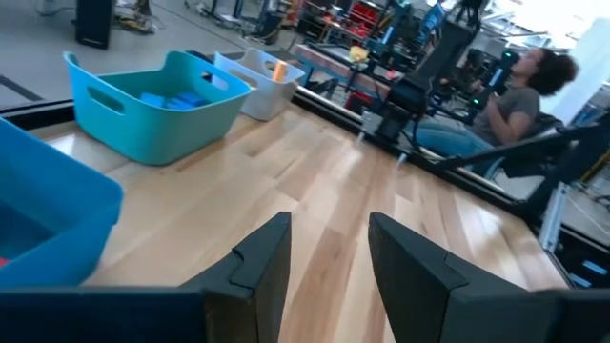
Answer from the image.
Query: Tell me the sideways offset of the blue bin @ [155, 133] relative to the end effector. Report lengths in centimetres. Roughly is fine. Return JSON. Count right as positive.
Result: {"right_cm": -16}
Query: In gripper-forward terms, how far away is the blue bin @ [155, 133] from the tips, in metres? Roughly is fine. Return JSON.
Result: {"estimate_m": 0.21}
